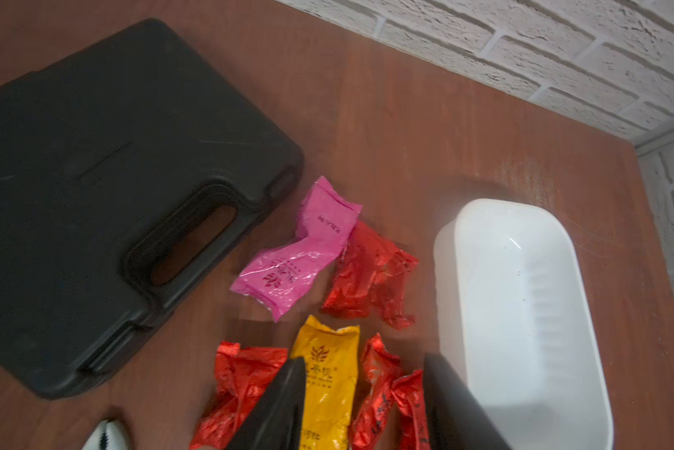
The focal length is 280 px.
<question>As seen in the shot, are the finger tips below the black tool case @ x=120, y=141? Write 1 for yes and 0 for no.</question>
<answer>1</answer>
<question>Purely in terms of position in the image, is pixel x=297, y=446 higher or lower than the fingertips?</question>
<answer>lower</answer>
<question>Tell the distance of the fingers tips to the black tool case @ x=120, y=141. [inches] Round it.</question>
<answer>10 inches</answer>
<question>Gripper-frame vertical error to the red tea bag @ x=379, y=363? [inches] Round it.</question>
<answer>down: 6 inches</answer>
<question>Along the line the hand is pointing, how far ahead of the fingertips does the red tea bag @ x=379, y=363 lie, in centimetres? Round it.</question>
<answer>11 centimetres</answer>
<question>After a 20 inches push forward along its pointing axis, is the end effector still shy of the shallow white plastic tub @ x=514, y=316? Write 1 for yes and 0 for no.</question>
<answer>0</answer>
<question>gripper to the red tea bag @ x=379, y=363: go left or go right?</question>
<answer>right</answer>
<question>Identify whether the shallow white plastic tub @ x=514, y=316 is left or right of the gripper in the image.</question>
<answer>right</answer>
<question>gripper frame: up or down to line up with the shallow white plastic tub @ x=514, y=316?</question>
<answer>down</answer>
